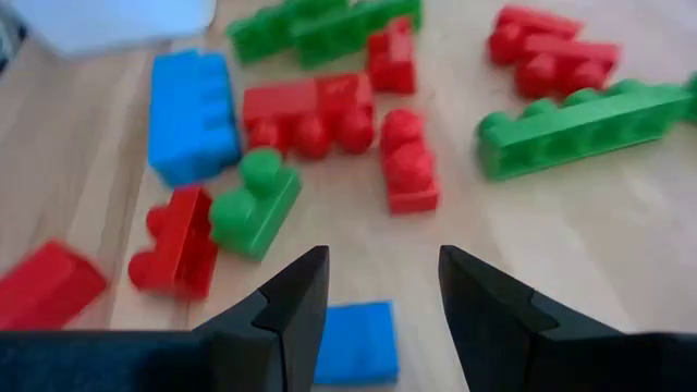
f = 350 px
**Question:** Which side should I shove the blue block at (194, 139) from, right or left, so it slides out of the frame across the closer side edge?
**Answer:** right

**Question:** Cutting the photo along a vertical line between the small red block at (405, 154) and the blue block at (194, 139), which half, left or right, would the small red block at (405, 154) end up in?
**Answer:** right

